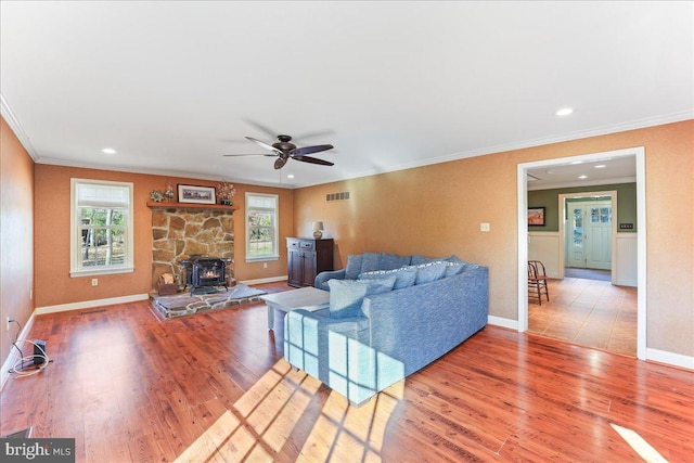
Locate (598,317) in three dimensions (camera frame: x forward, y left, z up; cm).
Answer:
(459, -381, -130)

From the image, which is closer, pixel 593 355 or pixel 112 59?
pixel 112 59

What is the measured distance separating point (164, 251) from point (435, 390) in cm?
573

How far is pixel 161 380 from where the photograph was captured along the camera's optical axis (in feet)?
9.12

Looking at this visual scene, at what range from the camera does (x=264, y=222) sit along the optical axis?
7.83 m

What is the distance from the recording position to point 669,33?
179 centimetres

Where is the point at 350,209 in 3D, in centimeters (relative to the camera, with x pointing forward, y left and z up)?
(662, -8, 47)

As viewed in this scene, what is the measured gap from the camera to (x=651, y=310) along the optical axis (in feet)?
10.5

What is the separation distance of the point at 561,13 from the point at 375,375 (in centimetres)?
265

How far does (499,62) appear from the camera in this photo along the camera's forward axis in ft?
6.93

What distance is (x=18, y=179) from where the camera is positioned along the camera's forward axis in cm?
362

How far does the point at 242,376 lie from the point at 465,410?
6.47 feet

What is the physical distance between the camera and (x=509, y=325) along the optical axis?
4.14 meters

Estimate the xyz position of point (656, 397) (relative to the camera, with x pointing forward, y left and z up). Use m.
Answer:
(2.49, -2.55, -1.37)

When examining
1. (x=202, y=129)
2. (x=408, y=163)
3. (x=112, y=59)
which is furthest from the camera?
(x=408, y=163)

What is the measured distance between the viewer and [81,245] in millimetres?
5285

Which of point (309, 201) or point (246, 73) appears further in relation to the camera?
point (309, 201)

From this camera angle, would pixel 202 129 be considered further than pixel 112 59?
Yes

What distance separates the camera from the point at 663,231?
3129mm

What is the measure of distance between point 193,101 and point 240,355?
262 centimetres

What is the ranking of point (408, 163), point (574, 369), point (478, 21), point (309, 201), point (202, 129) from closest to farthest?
point (478, 21), point (574, 369), point (202, 129), point (408, 163), point (309, 201)

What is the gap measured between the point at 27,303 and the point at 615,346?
24.9ft

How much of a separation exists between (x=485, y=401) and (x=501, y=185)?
2880 millimetres
